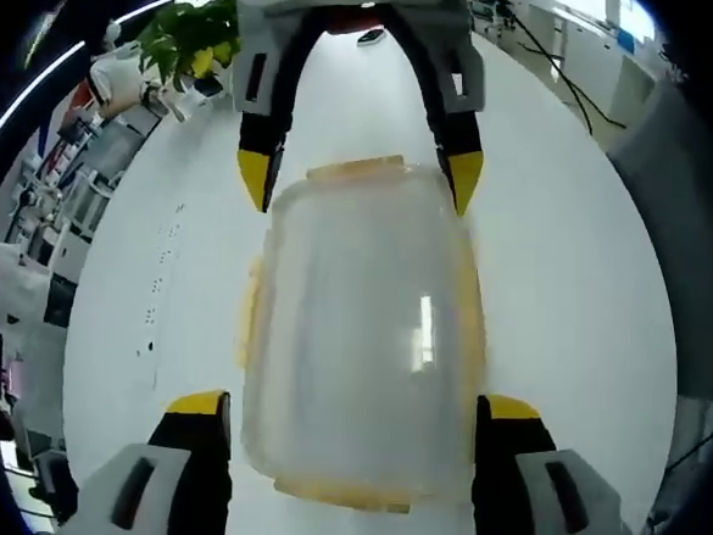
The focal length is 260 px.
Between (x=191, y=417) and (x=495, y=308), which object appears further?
(x=495, y=308)

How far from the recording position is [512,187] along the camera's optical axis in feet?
0.663

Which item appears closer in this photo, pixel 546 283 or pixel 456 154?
pixel 456 154

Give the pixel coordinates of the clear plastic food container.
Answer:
[362,341]

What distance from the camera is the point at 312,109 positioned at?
0.337 metres

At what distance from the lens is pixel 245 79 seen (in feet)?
0.308

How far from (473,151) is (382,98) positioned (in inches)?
10.34

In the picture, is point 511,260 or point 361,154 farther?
point 361,154

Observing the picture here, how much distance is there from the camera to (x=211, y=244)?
0.879 feet

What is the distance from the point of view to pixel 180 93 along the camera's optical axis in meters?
0.439

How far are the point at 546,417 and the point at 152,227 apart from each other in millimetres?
561

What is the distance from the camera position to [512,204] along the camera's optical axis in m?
0.195

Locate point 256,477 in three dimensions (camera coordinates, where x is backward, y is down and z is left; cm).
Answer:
(-14.9, 17.2, 8.3)

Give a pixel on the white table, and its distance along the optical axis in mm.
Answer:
(579, 280), 152 mm

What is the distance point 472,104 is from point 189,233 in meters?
0.342

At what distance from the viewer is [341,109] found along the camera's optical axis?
1.037 feet

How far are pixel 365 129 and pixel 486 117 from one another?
15.4 centimetres

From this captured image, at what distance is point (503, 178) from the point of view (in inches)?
8.17

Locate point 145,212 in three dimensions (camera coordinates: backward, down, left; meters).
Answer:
(-0.380, -0.115, 0.421)
